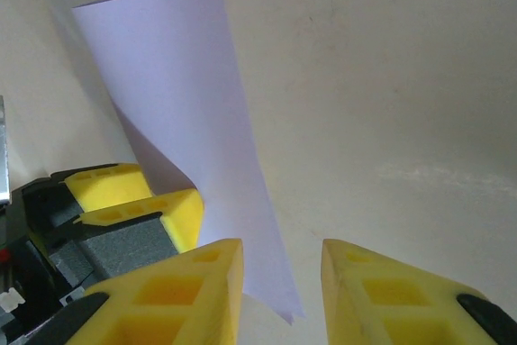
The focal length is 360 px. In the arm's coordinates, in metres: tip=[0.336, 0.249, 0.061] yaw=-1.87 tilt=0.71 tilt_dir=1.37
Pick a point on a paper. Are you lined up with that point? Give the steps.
Paper: at (158, 38)
Spot straight below the gripper: (370, 171)
Gap right in the image ≈ -0.122 m
Gap up in the image ≈ 0.026 m
Image right, in the arm's axes = (cos(yaw), sin(yaw)) = (cos(-1.87), sin(-1.87)) = (-0.295, -0.956)
Image up, in the arm's axes = (-sin(yaw), cos(yaw)) = (0.956, -0.295)
Move = gap right * image right + gap up * image up = -0.122 * (-0.295, -0.956) + 0.026 * (0.956, -0.295) = (0.061, 0.109) m
Target = tip + move = (0.336, 0.249) + (0.061, 0.109) = (0.397, 0.358) m
Length of the move = sqrt(0.061^2 + 0.109^2) = 0.125 m
Lined up (within 0.02 m)? 0.125 >= 0.02, so no
